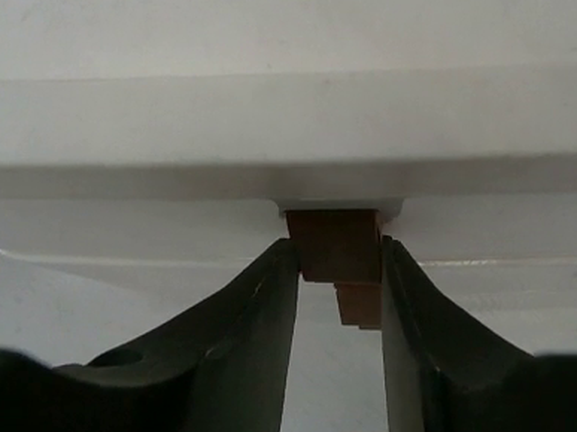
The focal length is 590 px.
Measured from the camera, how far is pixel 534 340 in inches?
12.03

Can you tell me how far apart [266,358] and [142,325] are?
0.268 metres

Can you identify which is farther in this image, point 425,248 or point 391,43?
point 425,248

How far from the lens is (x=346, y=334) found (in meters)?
0.327

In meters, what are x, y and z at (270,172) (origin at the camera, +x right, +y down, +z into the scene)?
(-0.003, -0.007, 0.099)

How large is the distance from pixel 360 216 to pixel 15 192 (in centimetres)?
7.1

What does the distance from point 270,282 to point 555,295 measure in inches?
7.82

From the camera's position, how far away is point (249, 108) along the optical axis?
0.097 meters

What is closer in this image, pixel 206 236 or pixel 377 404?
pixel 206 236

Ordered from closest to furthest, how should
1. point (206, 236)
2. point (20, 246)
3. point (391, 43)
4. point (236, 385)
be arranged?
point (236, 385) → point (391, 43) → point (206, 236) → point (20, 246)

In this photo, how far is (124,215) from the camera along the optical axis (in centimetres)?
15.4

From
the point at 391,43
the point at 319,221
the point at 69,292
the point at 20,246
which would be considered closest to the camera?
the point at 391,43

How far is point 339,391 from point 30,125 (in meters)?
0.255

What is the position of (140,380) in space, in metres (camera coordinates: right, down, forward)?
(-0.015, 0.017, 0.063)

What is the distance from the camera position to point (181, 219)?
156 millimetres

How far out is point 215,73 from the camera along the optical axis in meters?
0.108

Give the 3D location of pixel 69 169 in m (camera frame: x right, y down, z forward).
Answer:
(-0.037, -0.008, 0.104)

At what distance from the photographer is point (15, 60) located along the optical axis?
117 mm

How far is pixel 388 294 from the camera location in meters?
0.114

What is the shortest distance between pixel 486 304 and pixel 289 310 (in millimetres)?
191

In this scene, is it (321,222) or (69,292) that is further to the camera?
(69,292)

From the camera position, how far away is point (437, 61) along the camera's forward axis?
10.1cm

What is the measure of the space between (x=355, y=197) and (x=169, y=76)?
39 mm
